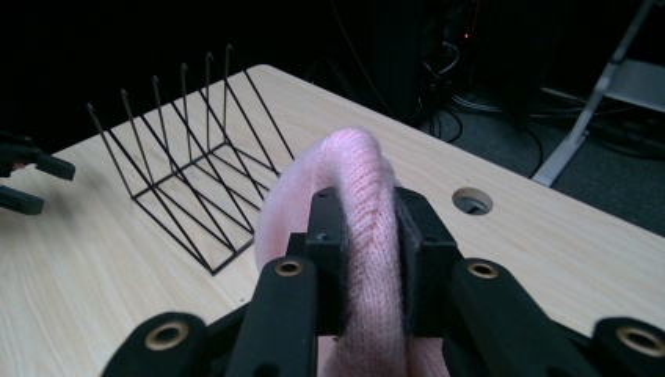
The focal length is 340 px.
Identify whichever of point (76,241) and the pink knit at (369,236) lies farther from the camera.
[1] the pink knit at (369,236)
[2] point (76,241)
[2] point (76,241)
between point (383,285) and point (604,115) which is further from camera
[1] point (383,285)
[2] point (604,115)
[2] point (604,115)
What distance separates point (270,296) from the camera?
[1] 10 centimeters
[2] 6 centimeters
[2] 6 centimeters
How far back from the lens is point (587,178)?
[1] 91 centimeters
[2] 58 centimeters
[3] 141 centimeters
[3] 141 centimeters
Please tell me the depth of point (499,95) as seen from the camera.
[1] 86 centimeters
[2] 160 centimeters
[2] 160 centimeters
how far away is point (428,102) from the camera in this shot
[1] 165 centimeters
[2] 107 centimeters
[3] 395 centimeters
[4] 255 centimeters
[1] 165 centimeters
